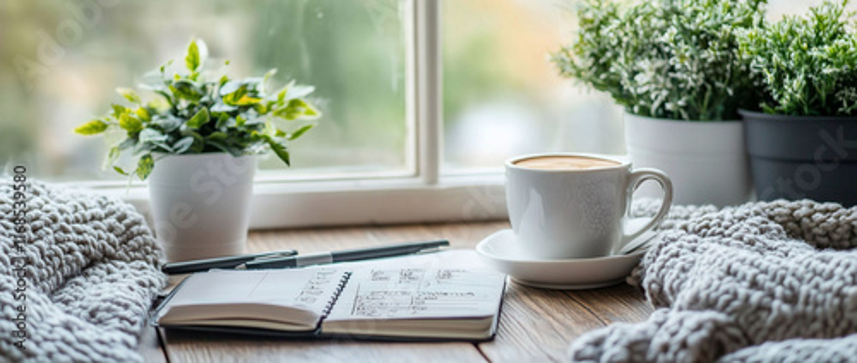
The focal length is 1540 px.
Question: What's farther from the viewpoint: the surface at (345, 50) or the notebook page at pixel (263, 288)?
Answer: surface at (345, 50)

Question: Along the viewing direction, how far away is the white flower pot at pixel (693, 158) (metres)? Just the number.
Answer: 1.24

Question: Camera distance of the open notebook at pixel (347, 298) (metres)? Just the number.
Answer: 1.07

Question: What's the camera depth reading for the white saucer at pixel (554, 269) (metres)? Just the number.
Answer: 1.11

